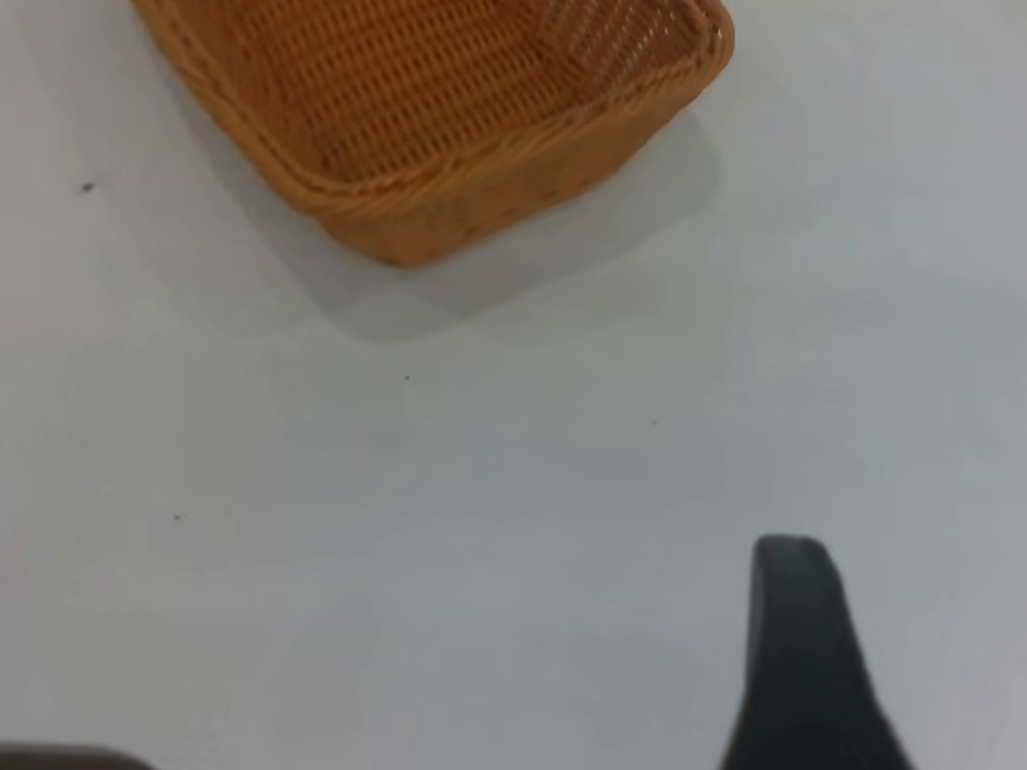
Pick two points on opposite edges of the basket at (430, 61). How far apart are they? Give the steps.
Physical size ≈ 20.3 cm
Opposite edges: (182, 77), (715, 77)
Apparent size = 715 − 182 = 533 px
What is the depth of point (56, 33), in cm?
53.9
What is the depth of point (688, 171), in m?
0.524
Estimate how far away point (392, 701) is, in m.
0.398
